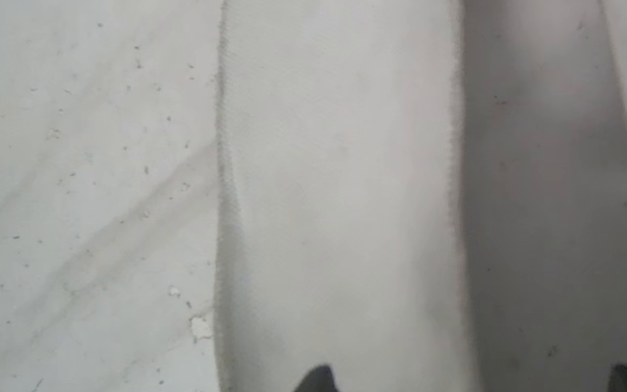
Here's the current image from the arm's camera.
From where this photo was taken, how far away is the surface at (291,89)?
15.4 centimetres
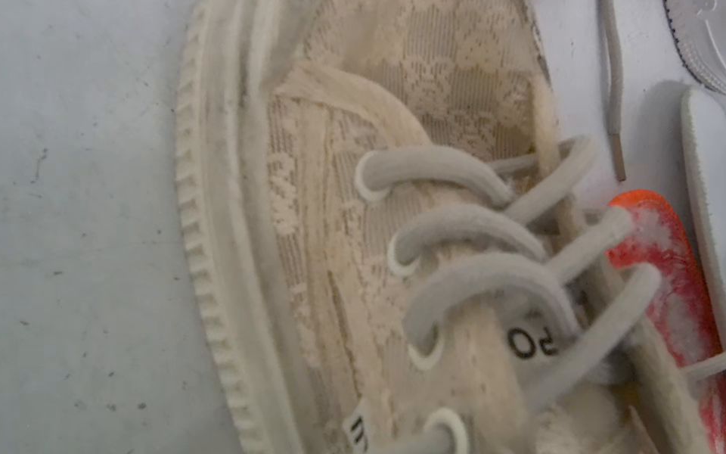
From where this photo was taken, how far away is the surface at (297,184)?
10.3 centimetres
